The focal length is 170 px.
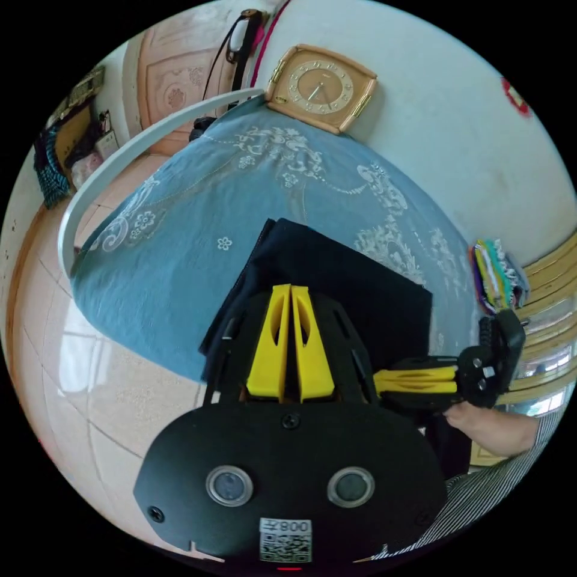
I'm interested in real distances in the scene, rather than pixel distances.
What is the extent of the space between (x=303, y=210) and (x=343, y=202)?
189mm

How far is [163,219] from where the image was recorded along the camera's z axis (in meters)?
0.315

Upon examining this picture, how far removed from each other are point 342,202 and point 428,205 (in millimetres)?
889

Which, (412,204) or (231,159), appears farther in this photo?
(412,204)

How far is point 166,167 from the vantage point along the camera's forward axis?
343 mm

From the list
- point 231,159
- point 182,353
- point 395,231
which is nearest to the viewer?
point 182,353

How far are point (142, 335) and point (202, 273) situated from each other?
0.181 meters

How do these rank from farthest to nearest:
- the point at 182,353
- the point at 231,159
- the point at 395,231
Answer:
the point at 395,231
the point at 231,159
the point at 182,353

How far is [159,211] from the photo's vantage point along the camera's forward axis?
12.36 inches

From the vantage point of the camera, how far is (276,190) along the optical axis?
0.454m

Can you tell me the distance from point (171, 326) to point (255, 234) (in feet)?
0.905

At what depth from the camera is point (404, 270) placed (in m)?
0.558

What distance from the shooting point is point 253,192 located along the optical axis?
423 millimetres

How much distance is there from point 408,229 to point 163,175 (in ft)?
3.235

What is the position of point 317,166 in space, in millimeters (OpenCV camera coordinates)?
(105, -510, 556)

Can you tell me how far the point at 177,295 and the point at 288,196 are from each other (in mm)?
407

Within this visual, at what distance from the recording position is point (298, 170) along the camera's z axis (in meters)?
0.514

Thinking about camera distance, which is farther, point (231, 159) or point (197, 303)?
point (231, 159)

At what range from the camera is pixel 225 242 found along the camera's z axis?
1.174ft

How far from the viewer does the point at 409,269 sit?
1.877 feet

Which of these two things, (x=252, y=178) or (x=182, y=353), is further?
(x=252, y=178)

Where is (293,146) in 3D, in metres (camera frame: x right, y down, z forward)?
(0.010, -0.624, 0.552)

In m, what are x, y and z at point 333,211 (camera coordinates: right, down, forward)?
(0.141, -0.273, 0.509)
